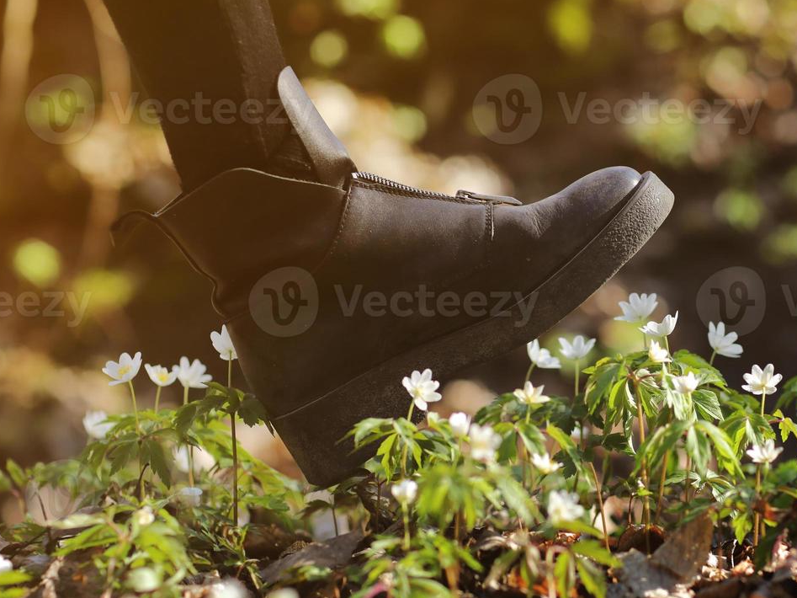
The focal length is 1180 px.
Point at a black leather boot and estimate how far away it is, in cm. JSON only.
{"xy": [389, 276], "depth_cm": 71.6}
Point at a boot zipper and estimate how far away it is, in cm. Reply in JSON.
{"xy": [428, 193], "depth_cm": 72.7}
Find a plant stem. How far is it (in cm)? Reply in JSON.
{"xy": [236, 461], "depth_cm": 65.8}
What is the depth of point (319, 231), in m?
0.692
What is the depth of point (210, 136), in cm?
67.7
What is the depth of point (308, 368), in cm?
70.4
